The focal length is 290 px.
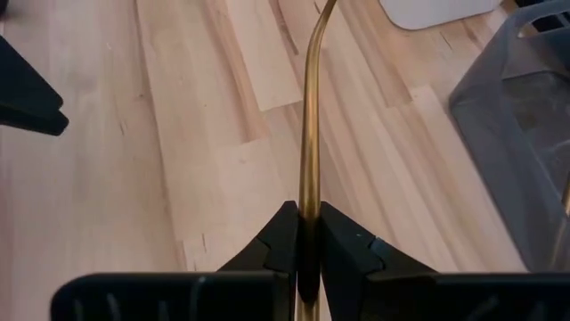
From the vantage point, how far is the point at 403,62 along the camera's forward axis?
0.920 ft

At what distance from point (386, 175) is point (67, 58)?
0.327 meters

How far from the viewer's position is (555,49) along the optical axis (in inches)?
10.25

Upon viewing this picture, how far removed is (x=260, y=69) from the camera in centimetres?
28.0

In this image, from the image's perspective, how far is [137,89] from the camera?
0.274 m

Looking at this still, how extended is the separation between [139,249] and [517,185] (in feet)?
0.933

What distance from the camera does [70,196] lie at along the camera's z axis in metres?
0.238

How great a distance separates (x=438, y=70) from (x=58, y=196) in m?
0.358

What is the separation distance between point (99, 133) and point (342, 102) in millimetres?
221

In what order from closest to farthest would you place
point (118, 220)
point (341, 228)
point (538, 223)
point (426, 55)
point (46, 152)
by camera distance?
point (341, 228) < point (538, 223) < point (118, 220) < point (46, 152) < point (426, 55)

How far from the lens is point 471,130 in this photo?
0.778ft

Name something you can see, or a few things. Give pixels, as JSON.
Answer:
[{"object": "gold fork", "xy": [310, 134]}]

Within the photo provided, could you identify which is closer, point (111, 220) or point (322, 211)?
point (322, 211)

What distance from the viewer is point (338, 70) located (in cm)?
27.8

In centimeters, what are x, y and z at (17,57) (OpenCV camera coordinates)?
(-11.6, -4.6, 12.5)

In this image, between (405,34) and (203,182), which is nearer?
(203,182)

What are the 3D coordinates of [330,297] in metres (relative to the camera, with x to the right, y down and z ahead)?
(0.014, 0.041, 0.088)

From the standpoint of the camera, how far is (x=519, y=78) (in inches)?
10.69
